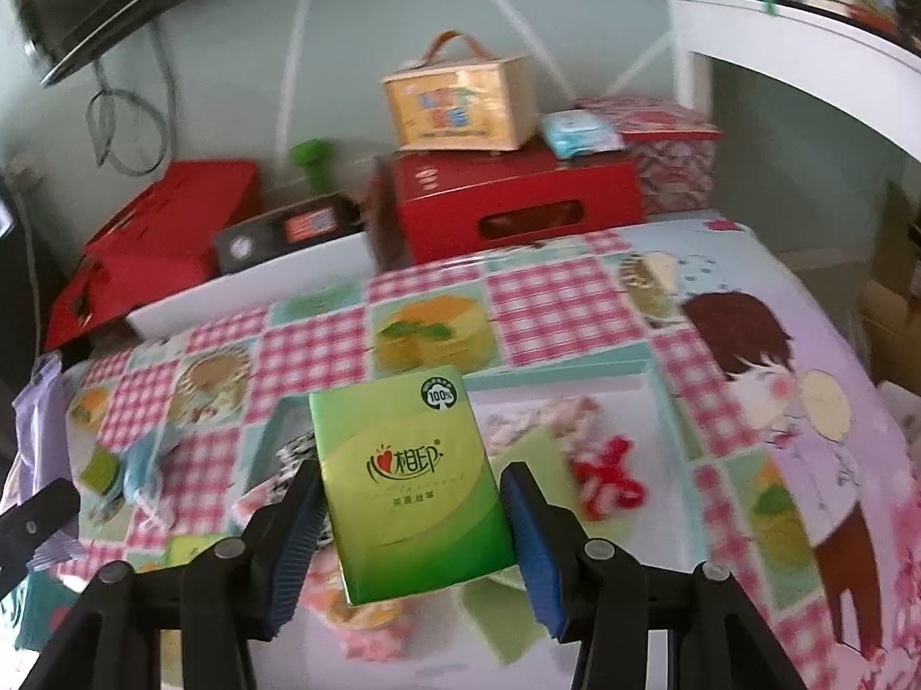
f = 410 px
Prompt: With the gripper opened to 0.84 in, will the green tissue pack seen at (418, 519) fit between the fingers? Return a boolean.
Response: False

Prompt: What's the distance to the green tissue pack seen at (418, 519) from the camera position?
Response: 3.9 in

